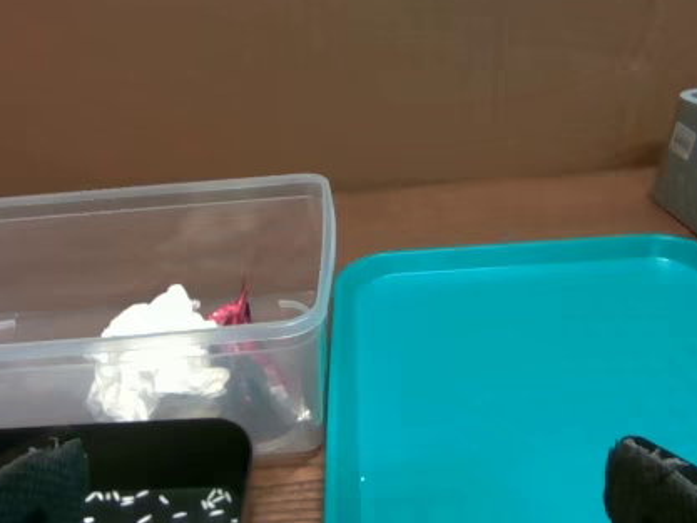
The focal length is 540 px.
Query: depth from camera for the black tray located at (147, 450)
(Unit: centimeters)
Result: 27.2 centimeters.
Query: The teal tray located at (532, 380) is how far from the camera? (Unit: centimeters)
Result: 33.5 centimeters.
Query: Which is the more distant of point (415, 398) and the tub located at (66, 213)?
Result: The tub located at (66, 213).
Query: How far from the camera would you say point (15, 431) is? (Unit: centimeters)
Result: 27.3 centimeters.
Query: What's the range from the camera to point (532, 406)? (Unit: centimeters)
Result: 31.6 centimeters.
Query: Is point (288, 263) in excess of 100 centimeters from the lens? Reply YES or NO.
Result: NO.
